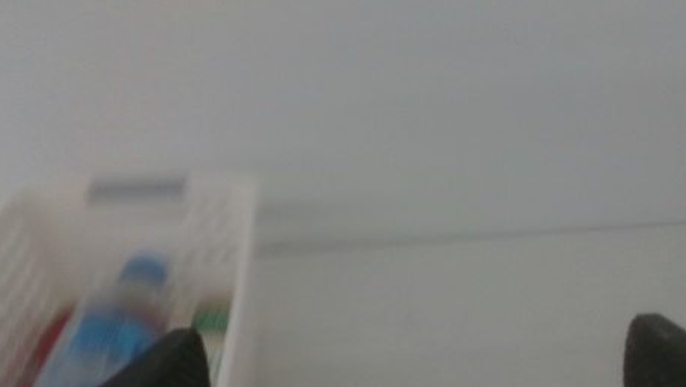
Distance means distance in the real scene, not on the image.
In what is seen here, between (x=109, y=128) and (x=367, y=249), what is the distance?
26.8cm

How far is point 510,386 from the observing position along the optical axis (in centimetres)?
52.7

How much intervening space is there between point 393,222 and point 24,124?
0.341 metres

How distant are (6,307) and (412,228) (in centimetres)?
36.3

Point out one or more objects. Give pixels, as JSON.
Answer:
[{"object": "water bottle", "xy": [104, 347]}, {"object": "dustbin", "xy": [239, 300]}]

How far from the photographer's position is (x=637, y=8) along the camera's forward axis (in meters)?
0.582

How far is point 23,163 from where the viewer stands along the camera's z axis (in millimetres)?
622

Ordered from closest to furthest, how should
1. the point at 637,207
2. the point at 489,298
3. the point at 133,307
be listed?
1. the point at 133,307
2. the point at 489,298
3. the point at 637,207

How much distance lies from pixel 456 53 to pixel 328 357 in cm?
28.3

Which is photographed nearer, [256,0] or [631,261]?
[256,0]

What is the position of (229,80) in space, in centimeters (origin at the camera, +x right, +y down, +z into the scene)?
(-9.7, -9.7, 59.3)

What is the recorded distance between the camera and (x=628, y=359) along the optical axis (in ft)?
0.372

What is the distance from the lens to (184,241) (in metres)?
0.555

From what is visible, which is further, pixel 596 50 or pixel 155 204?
pixel 596 50

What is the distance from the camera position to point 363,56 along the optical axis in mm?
588

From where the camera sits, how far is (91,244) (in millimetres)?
552

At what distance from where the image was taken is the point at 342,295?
2.081 ft

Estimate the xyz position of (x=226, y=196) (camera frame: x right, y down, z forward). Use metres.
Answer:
(-0.089, 0.002, 0.533)
